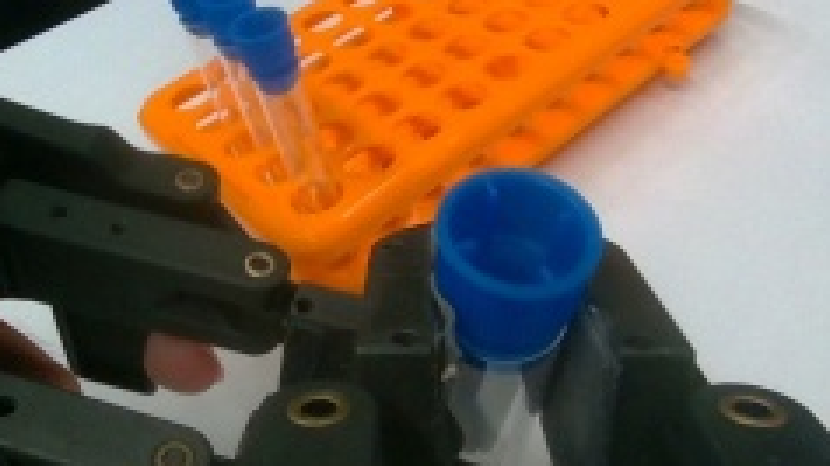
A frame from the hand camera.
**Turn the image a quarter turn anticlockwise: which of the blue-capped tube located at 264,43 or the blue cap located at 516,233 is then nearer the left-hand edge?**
the blue-capped tube

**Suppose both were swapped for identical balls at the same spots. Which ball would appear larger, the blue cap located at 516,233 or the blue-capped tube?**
the blue cap

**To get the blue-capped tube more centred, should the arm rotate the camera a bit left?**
yes

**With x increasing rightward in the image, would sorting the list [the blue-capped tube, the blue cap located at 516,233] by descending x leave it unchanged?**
no

